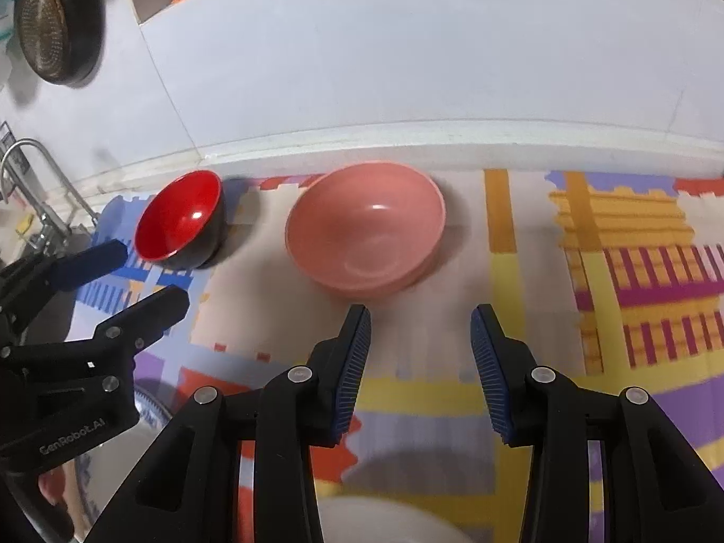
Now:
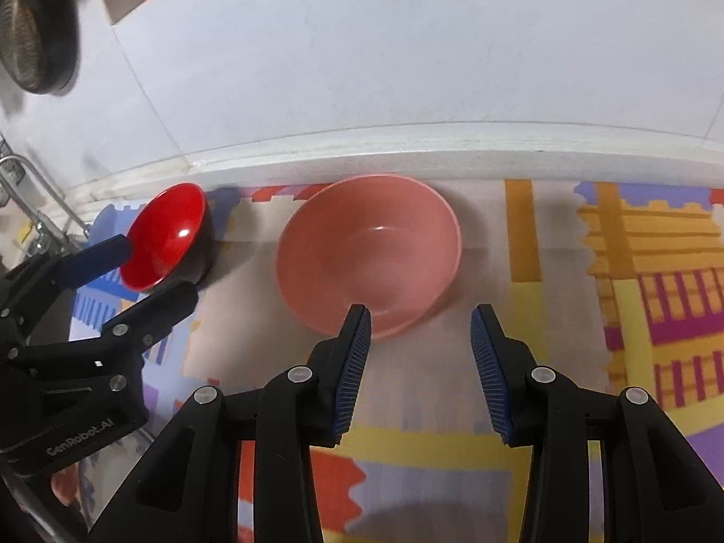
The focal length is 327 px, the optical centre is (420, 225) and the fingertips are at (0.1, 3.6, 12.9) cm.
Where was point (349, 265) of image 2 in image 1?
[350, 236]
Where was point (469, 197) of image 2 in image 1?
[453, 183]
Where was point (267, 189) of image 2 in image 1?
[273, 179]
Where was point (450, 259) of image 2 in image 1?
[437, 231]
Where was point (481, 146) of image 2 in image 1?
[463, 140]
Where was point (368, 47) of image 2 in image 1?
[367, 55]
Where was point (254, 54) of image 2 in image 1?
[269, 59]
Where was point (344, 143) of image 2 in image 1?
[344, 137]
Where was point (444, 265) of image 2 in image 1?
[431, 237]
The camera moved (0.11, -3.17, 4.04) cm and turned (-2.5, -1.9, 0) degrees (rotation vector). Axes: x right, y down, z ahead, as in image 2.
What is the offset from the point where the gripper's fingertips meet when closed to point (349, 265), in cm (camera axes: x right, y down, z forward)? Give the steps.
Same point in image 1: (350, 236)
Lens distortion: small
Without the rotation = (350, 236) rotated by (2.5, 1.9, 0) degrees = (361, 222)
Shift in y = 222 - 265 = -43 px
Pixels from centre = 222 - 225 = -3 px
Depth = (focal length · move down - pixels from centre · move ahead) / shift = (327 · (-3.17) - (-3) · 4.04) / (-43) = (-1036.59 - (-12.12)) / (-43) = -1024.47 / (-43) = 23.8 cm
Right of the camera = (x - centre x) · depth / focal length = (349 - 420) · 23.8 / 327 = -5.2 cm
Down from the camera = (y - centre y) · depth / focal length = (265 - 225) · 23.8 / 327 = 2.9 cm
Offset = (right, down, depth) - fingertips = (-5.2, 2.9, 23.8) - (0.1, 3.6, 12.9) = (-5.3, -0.7, 10.9) cm
Between the fingers? no
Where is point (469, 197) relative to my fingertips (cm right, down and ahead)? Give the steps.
Same point in image 1: (453, 183)
Lens distortion: small
Without the rotation = (453, 183) rotated by (2.5, 1.9, 0) degrees = (464, 168)
Shift in y = 168 - 197 = -29 px
Pixels from centre = 168 - 225 = -57 px
Depth = (focal length · move down - pixels from centre · move ahead) / shift = (327 · (-3.17) - (-57) · 4.04) / (-29) = (-1036.59 - (-230.28)) / (-29) = -806.31 / (-29) = 27.8 cm
Right of the camera = (x - centre x) · depth / focal length = (469 - 420) · 27.8 / 327 = 4.2 cm
Down from the camera = (y - centre y) · depth / focal length = (197 - 225) · 27.8 / 327 = -2.4 cm
Offset = (right, down, depth) - fingertips = (4.2, -2.4, 27.8) - (0.1, 3.6, 12.9) = (4.1, -6.0, 14.9) cm
Between the fingers? no
